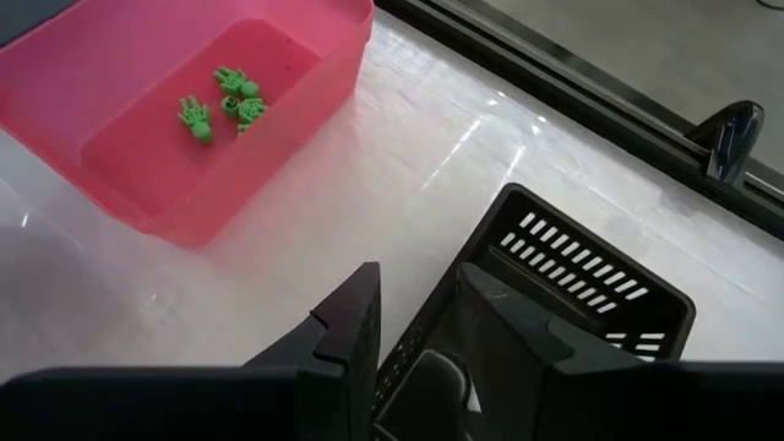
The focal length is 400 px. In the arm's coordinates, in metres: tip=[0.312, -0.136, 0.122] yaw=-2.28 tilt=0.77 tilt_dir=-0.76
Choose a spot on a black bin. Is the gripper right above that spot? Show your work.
Black bin: pixel (576, 308)
Going straight down, the gripper lands at: (404, 326)
Error right in the picture ≈ 0.109 m
Error up in the picture ≈ 0.019 m
Picture right, in the arm's axes = (cos(yaw), sin(yaw)) = (cos(-2.28), sin(-2.28)) = (-0.651, -0.759)
Picture up, in the arm's axes = (-sin(yaw), cos(yaw)) = (0.759, -0.651)
Move = error right × picture right + error up × picture up = 0.109 × (-0.651, -0.759) + 0.019 × (0.759, -0.651) = (-0.057, -0.095) m
Goal = tip + move = (0.312, -0.136) + (-0.057, -0.095) = (0.255, -0.231) m
Length of the move = √((-0.057)² + (-0.095)²) = 0.111 m
Lined up (within 0.02 m)? 0.111 ≥ 0.02, so no
